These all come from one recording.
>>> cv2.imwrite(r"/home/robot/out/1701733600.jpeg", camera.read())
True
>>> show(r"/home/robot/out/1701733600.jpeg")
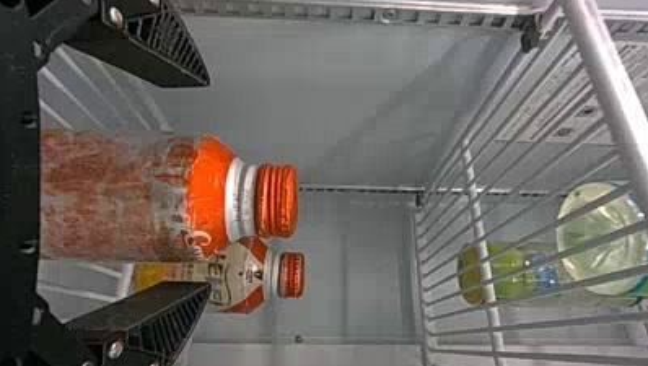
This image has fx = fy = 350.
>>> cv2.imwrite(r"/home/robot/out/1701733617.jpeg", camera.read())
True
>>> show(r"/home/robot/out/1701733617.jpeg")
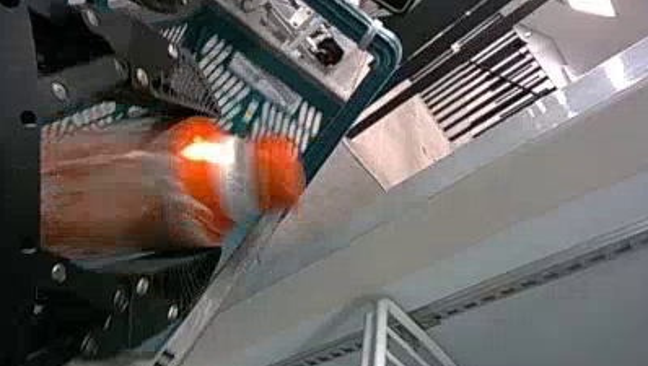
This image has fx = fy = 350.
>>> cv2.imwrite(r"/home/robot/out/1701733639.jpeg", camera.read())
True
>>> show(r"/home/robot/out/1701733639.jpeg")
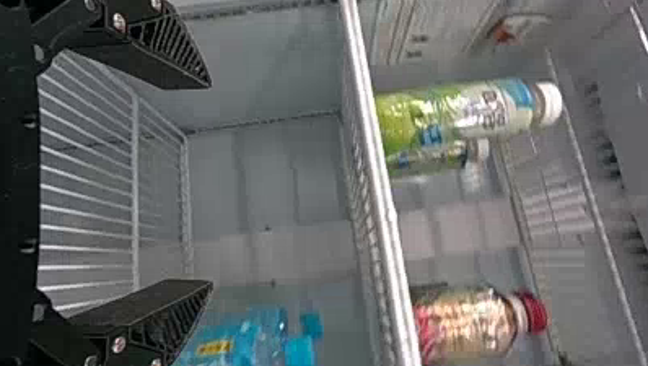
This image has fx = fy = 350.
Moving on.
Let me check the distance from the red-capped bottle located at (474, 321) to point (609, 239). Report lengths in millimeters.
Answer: 267
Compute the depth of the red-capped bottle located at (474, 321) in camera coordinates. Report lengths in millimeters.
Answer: 293
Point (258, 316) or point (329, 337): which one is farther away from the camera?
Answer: point (329, 337)
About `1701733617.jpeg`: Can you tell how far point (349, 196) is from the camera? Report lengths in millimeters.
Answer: 1108
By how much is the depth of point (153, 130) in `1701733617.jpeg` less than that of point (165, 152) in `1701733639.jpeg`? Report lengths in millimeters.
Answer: 431
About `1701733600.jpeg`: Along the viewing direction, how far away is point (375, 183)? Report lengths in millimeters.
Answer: 449
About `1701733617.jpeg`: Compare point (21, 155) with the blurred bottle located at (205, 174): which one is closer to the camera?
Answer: point (21, 155)
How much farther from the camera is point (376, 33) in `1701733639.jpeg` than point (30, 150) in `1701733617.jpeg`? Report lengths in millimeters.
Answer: 345
